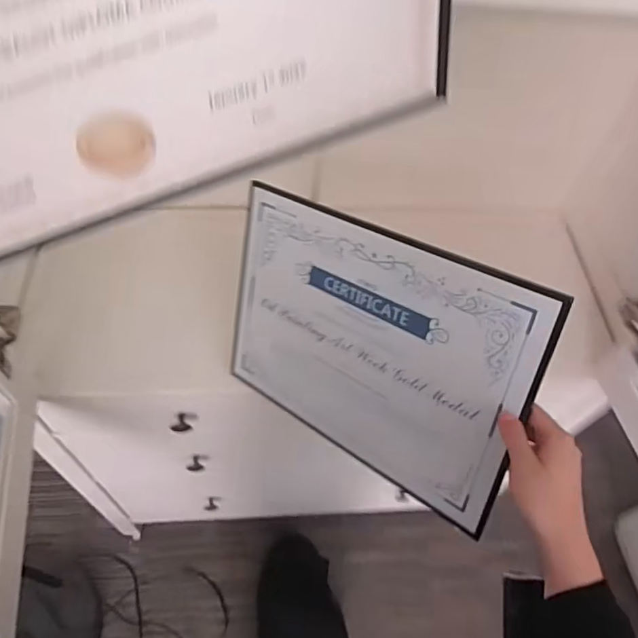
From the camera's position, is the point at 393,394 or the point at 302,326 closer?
the point at 393,394

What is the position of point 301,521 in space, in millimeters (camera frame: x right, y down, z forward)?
(-45, 503, 1336)

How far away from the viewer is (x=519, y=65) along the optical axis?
27.82 inches

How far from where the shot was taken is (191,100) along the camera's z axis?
0.216 metres

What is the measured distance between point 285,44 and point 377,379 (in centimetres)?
37.5

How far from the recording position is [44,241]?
0.810 feet

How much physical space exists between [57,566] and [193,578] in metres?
0.448

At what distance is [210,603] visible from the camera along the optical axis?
1258 millimetres

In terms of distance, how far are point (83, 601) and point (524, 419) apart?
1.204m

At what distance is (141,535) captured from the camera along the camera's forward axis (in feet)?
4.317

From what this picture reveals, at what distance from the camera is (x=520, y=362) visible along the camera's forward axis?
1.435 feet

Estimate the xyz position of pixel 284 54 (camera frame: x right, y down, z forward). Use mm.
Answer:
(-14, -106, 217)

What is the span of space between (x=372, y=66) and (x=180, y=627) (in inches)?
52.00

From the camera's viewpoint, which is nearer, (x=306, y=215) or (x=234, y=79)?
(x=234, y=79)

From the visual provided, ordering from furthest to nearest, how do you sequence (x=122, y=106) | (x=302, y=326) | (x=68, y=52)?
(x=302, y=326) > (x=122, y=106) > (x=68, y=52)

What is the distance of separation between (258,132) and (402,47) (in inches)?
2.82

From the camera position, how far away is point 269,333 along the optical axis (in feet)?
2.049

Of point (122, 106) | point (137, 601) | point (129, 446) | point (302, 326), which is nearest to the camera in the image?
point (122, 106)

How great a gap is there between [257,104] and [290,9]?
39mm

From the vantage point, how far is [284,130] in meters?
0.241

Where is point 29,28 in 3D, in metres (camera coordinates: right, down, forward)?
(-0.096, -0.096, 0.178)

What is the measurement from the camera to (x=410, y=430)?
53.0cm

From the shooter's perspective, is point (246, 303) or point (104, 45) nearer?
point (104, 45)
